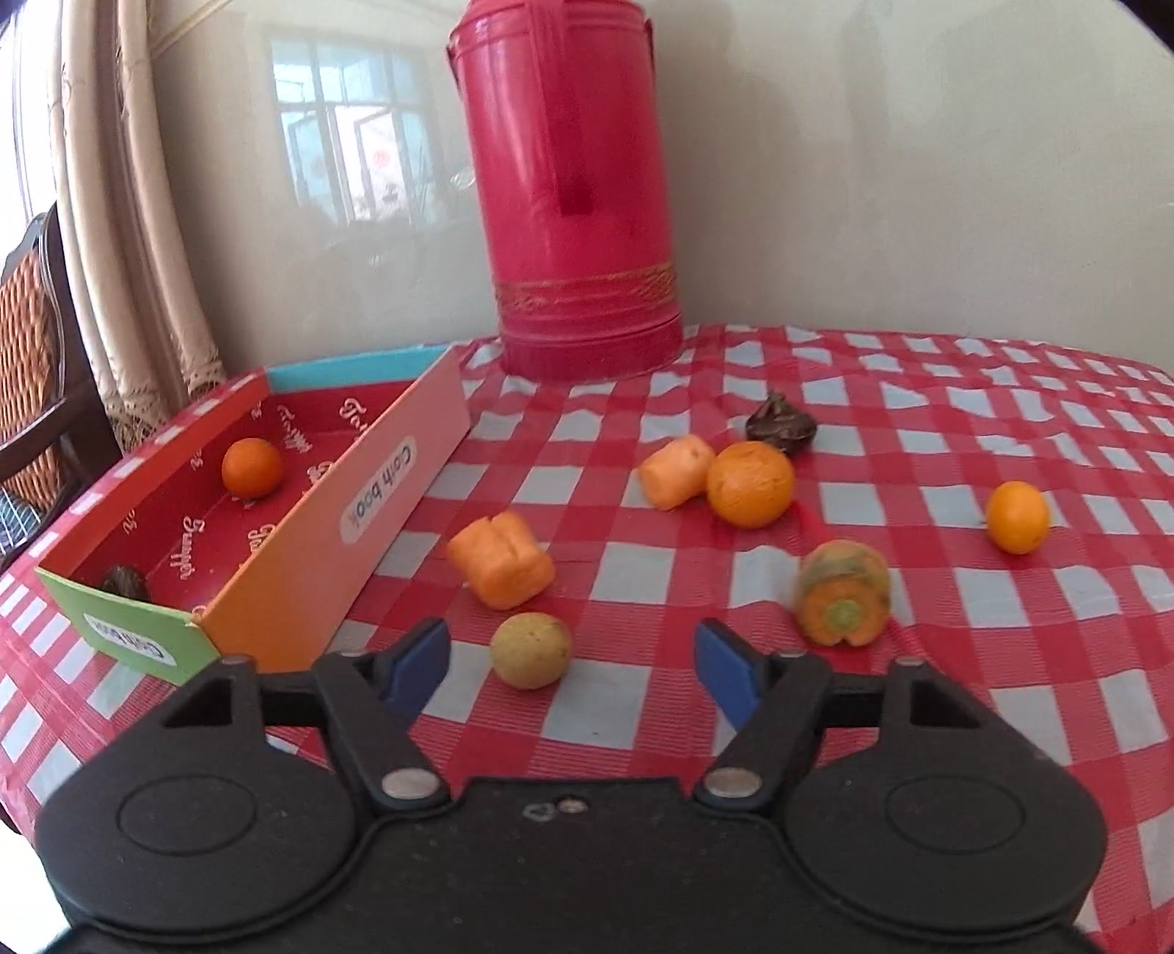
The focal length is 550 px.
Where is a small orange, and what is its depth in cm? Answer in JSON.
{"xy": [752, 478], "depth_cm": 21.6}
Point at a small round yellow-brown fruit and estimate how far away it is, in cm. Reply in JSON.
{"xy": [532, 643], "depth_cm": 17.0}
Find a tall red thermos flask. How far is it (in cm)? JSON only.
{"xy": [552, 78], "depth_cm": 26.0}
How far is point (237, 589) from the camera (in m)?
0.151
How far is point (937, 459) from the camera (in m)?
0.253
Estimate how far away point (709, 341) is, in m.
0.428
